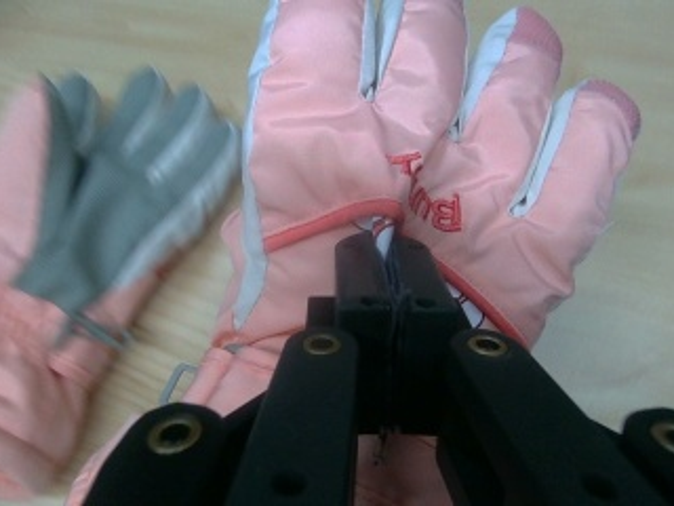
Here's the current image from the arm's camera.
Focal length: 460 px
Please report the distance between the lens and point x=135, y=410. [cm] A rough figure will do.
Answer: Point x=135, y=410 sits about 20 centimeters away.
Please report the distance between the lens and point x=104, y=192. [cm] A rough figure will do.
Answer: Point x=104, y=192 sits about 21 centimeters away.
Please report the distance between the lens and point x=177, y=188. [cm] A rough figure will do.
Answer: Point x=177, y=188 sits about 22 centimeters away.
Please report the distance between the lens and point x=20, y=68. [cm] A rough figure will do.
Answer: Point x=20, y=68 sits about 32 centimeters away.
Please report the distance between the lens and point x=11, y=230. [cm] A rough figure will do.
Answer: Point x=11, y=230 sits about 20 centimeters away.
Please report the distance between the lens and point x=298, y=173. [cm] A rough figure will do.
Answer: Point x=298, y=173 sits about 12 centimeters away.
